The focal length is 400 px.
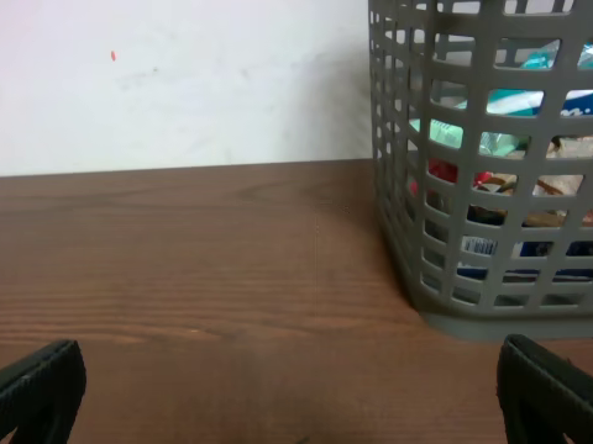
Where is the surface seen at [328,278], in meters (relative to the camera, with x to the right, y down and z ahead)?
(0.029, 0.053, 0.383)

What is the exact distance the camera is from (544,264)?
26.0 cm

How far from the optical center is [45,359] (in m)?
0.082

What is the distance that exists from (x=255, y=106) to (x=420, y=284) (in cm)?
37.8

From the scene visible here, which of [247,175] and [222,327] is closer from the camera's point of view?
[222,327]

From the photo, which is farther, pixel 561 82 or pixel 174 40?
pixel 174 40

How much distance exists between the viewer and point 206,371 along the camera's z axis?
0.290 meters

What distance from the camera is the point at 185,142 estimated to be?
598 mm

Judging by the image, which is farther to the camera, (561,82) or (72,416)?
(561,82)

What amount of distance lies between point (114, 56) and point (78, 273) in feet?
1.028

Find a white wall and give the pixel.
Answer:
(124, 86)

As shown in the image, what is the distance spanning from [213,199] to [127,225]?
0.368 feet

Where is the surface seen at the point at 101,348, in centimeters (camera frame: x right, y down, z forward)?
(-15.4, 10.0, 30.8)

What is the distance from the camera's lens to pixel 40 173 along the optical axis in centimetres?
60.6

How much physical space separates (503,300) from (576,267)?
4.9 cm

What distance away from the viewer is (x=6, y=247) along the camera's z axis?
432mm

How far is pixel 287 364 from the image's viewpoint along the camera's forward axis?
296 mm

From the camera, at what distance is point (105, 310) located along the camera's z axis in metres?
0.345
